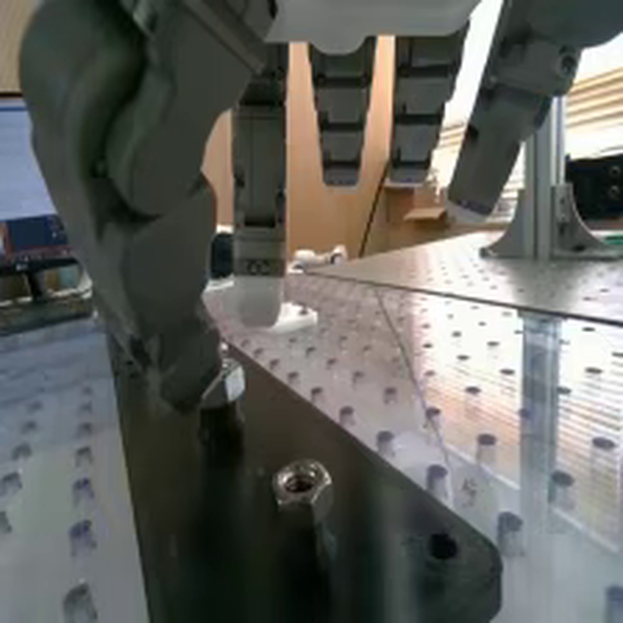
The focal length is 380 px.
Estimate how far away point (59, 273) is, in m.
1.107
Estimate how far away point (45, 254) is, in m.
0.917
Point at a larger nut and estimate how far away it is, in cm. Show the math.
Pixel: (296, 499)
Opposite edges: (276, 493), (332, 493)
Size in pixels = 332 - 276 = 56 px
True size ≈ 1.2 cm
Distance = focal length · true size / size in pixels = 380 · 1.2 / 56 = 8.1 cm
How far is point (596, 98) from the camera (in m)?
2.173
